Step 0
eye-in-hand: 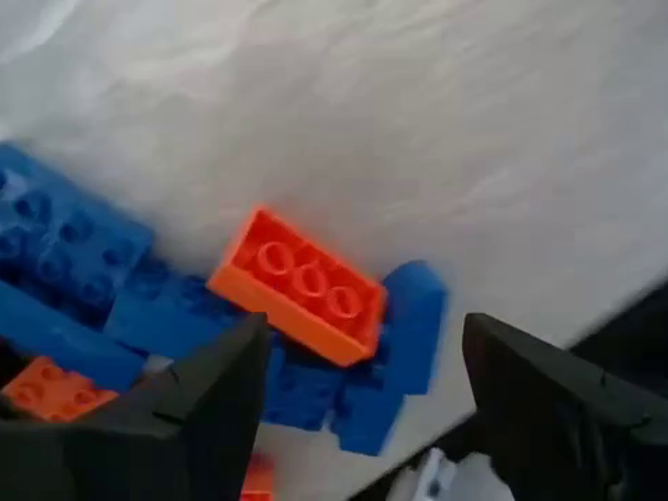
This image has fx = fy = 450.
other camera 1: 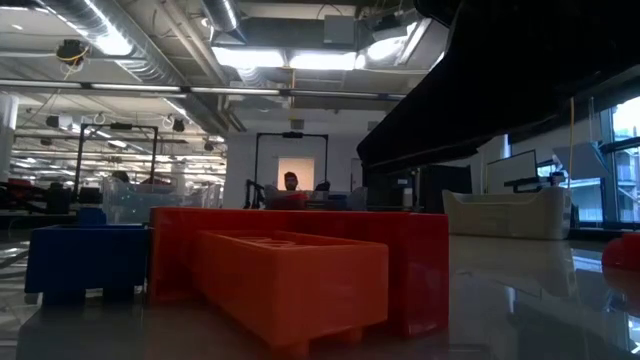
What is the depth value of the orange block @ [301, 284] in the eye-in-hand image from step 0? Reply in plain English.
Around 6.4 inches.
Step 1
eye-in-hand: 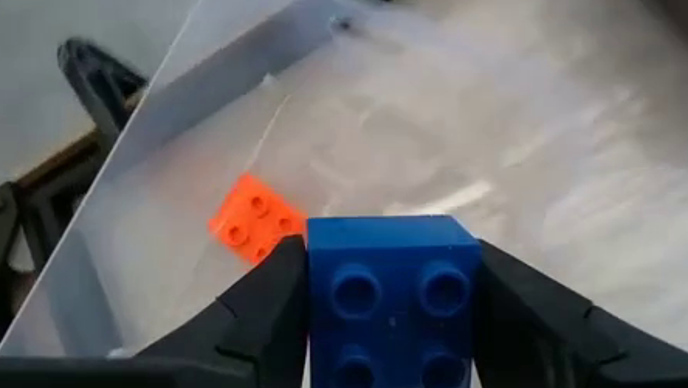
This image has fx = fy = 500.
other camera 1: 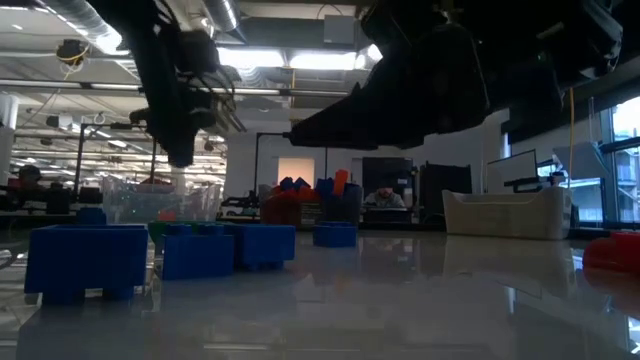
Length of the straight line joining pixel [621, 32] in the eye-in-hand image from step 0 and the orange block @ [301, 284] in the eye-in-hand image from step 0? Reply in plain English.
Best guess: 6.0 inches.
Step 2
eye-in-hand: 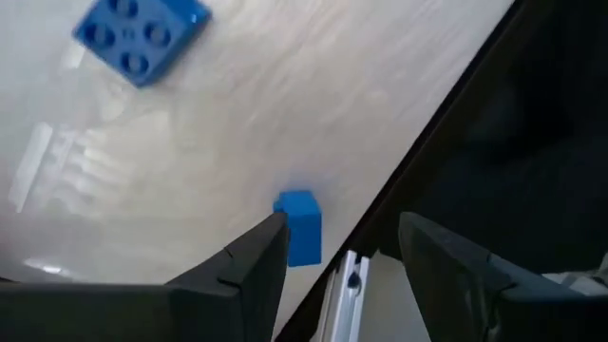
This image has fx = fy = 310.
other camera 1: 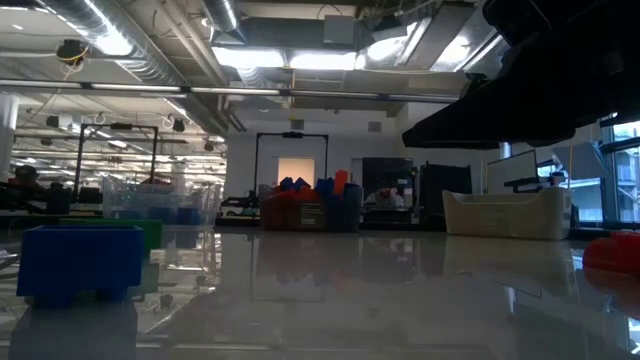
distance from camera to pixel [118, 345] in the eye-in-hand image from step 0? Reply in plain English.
Pixel [118, 345] in the eye-in-hand image from step 0 sits about 6.3 inches away.
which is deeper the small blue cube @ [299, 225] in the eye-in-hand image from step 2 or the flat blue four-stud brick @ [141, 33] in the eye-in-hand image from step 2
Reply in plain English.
The small blue cube is further.
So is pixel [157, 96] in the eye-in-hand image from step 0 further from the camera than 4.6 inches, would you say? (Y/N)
Y
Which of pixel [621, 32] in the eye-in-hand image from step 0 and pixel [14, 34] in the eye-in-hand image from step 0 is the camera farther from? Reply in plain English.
Pixel [621, 32] in the eye-in-hand image from step 0 is further away.
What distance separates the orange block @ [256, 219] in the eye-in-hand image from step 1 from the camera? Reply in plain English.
It's about 8.4 inches away.
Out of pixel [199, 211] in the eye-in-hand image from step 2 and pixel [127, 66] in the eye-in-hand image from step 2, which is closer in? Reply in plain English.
Pixel [127, 66] in the eye-in-hand image from step 2, I think.
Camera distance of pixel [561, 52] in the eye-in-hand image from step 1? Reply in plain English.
Looks like 8.8 inches.
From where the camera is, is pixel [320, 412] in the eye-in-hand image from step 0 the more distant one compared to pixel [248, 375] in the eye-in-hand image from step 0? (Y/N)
Y
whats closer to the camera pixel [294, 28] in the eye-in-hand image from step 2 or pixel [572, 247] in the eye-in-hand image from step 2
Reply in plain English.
Going with pixel [294, 28] in the eye-in-hand image from step 2.
